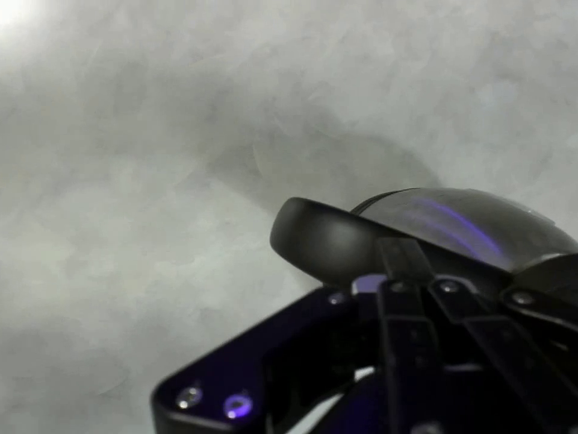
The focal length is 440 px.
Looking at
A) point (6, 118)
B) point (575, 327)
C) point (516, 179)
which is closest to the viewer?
point (575, 327)

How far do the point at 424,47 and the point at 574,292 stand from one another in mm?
331

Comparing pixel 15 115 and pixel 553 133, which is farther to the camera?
pixel 553 133

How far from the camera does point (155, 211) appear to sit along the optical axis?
41.7cm

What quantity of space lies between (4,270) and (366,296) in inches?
15.55

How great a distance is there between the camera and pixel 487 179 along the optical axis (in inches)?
17.31

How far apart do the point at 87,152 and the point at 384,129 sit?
277mm

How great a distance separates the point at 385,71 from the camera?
0.427m

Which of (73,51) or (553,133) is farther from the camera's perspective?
(553,133)

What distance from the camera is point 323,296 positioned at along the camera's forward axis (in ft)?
0.392

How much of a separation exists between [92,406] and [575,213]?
1.699ft

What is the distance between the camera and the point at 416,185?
43.3cm

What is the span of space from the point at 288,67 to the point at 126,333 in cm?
29.0

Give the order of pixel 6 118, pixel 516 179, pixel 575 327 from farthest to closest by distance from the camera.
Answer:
pixel 516 179, pixel 6 118, pixel 575 327

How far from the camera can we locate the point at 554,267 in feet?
0.577

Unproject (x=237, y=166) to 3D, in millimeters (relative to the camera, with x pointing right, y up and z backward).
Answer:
(-48, 47, -420)

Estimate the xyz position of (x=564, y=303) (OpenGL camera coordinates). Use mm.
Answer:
(74, -23, -114)

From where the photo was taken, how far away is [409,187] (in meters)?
0.433

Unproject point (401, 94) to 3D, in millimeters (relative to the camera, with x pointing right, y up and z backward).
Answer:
(112, 121, -429)

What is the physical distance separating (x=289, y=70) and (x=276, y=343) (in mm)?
361

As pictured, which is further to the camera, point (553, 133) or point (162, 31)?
point (553, 133)

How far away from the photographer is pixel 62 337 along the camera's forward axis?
417 mm

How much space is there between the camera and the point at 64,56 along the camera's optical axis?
0.409m
